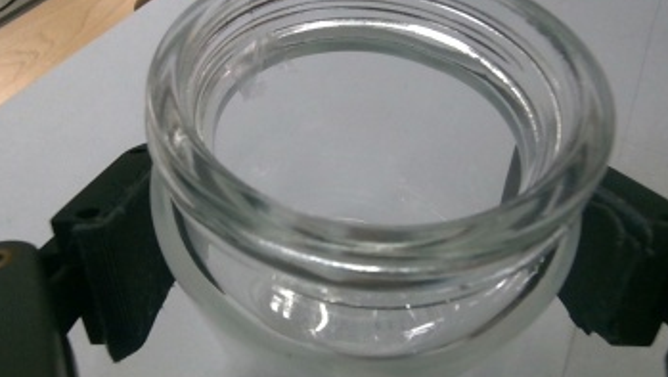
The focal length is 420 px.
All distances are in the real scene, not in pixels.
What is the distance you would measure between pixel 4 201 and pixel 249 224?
0.180 metres

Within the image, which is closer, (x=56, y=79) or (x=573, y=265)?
(x=573, y=265)

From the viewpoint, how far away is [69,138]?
0.688ft

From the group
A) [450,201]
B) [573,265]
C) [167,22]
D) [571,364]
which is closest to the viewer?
[573,265]

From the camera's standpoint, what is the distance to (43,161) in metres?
0.201

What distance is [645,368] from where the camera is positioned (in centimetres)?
15.1

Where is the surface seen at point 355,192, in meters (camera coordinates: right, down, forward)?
(0.009, 0.002, 0.175)

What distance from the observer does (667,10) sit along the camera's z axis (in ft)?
0.942

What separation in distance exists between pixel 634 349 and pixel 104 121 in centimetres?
26.1

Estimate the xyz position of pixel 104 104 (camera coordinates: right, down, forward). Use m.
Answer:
(-0.126, -0.046, 0.224)

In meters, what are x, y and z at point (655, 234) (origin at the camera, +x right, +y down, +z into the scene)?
(0.052, 0.008, 0.068)

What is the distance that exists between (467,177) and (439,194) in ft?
0.056

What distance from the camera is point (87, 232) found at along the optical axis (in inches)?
2.60

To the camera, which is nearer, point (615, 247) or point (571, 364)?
point (615, 247)

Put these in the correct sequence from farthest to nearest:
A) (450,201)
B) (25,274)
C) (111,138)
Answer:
(111,138)
(450,201)
(25,274)

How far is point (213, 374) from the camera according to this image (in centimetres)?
14.7

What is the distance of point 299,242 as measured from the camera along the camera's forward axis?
0.230 ft

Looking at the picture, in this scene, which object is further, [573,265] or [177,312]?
[177,312]

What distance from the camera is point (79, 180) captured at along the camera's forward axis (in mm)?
195

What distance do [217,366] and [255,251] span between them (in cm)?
9.8

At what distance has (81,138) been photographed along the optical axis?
210 mm

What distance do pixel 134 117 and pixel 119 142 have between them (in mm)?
18
